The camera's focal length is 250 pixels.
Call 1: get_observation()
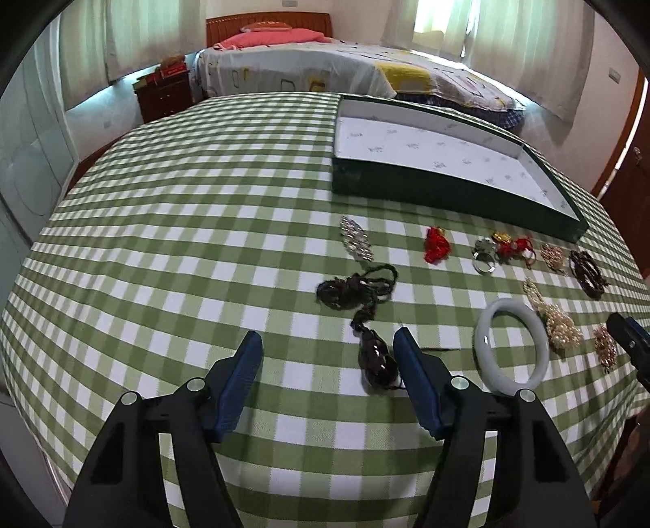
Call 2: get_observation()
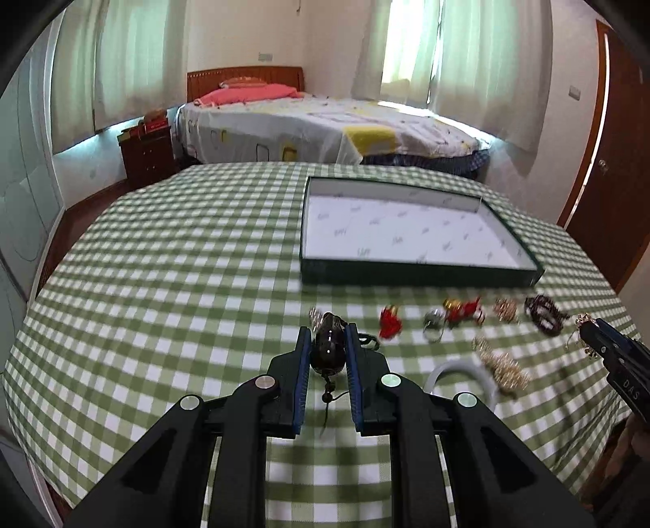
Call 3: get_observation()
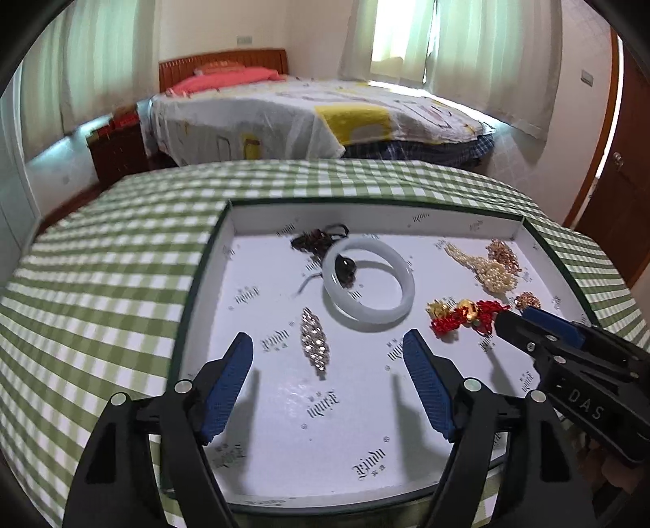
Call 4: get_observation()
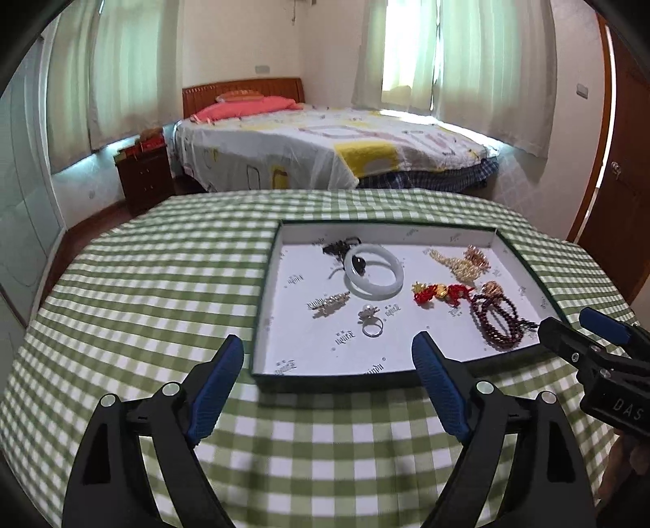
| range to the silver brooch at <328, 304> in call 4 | 25 cm. |
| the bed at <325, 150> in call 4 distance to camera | 54 cm. |
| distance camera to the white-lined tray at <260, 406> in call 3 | 12 cm. |
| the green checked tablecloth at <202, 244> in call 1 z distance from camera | 16 cm. |
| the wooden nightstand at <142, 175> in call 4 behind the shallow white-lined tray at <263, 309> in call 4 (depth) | 125 cm. |
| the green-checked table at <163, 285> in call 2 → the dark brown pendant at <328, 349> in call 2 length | 22 cm. |
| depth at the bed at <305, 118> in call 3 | 41 cm. |
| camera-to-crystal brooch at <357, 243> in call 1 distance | 16 cm. |
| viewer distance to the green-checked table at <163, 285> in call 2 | 23 cm. |
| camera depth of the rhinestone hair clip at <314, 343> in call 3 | 15 cm. |
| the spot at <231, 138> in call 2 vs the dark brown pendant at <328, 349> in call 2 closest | The dark brown pendant at <328, 349> in call 2. |
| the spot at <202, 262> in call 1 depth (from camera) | 16 cm. |
